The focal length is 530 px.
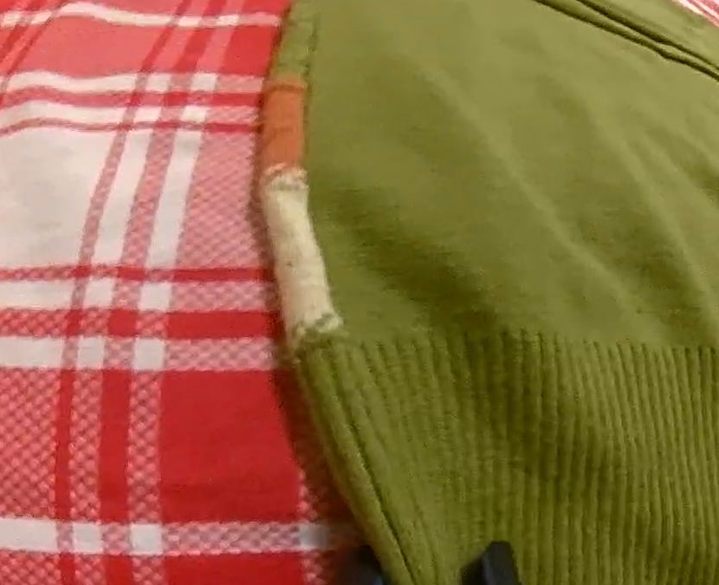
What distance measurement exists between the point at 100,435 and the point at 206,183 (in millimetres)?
63

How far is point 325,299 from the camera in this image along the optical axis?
11.1cm

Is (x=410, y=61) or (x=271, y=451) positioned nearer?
(x=271, y=451)

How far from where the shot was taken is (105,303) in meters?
0.105

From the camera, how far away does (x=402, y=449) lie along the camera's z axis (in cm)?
10.0

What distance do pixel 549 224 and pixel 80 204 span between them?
0.383 feet

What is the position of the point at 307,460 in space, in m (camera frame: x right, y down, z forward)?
(-0.011, 0.033, 0.101)

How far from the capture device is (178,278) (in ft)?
0.368

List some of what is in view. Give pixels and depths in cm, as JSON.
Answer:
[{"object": "green knit sweater", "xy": [571, 249], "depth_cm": 13.2}]

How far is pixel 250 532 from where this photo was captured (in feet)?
0.300

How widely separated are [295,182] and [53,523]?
9.0 centimetres

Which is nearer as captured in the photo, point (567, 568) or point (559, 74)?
point (567, 568)

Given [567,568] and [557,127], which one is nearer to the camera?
[567,568]

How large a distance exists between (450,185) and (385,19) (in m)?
0.085

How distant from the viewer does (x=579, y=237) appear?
138 mm

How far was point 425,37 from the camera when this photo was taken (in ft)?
0.566

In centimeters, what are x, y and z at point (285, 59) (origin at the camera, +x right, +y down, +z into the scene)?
(-2.4, -7.1, 14.8)

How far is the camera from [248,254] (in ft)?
0.390
